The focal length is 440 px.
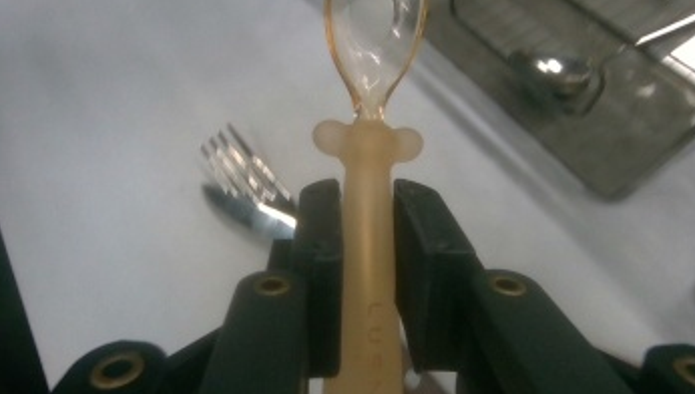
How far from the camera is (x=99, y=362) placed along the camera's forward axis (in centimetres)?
5.6

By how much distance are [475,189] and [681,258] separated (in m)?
0.089

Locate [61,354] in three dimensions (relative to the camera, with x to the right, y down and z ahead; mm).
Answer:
(-125, 69, 186)

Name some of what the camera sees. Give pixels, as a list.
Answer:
- metal spoon (553,69)

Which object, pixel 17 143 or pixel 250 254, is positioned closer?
pixel 250 254

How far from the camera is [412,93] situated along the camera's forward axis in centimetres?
24.0

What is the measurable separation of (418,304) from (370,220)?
0.018 meters

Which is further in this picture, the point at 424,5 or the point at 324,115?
the point at 324,115

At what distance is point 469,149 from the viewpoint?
222 millimetres

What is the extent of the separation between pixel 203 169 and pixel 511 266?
6.14 inches

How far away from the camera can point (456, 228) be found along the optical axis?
0.080 metres

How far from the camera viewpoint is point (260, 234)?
207mm

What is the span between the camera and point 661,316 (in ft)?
0.601

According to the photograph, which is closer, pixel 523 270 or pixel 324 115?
pixel 523 270

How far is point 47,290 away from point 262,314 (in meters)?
0.190

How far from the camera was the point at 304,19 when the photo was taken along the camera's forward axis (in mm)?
270

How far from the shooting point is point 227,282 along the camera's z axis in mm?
197

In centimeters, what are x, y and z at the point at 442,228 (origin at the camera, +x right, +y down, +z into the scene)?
(1.7, 0.6, 7.9)
